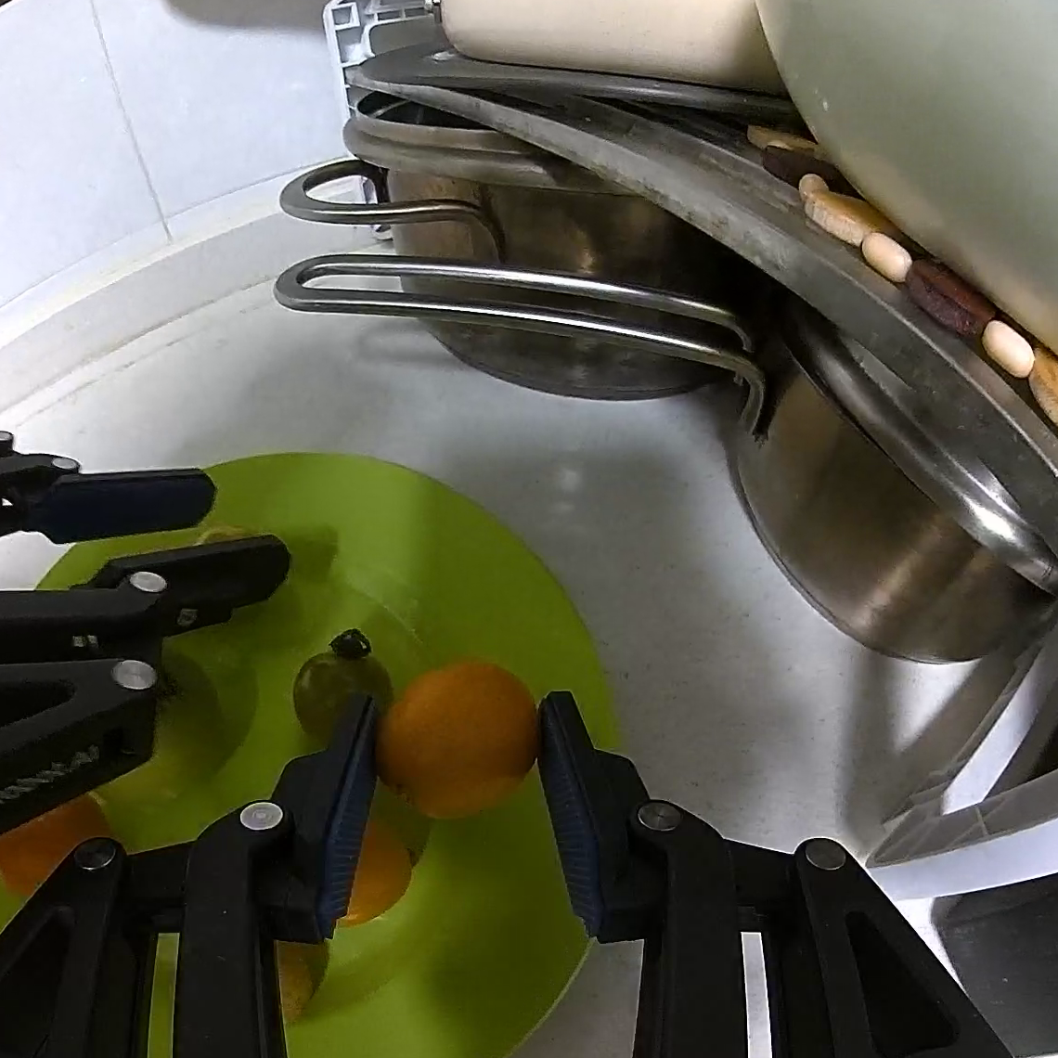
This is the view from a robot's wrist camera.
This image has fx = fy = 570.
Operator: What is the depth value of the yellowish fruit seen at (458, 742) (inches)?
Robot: 4.0 in.
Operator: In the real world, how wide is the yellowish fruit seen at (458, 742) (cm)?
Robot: 2.9 cm.
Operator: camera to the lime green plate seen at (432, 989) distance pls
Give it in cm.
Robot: 11.0 cm.
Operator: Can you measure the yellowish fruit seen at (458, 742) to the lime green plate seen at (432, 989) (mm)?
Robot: 73 mm.
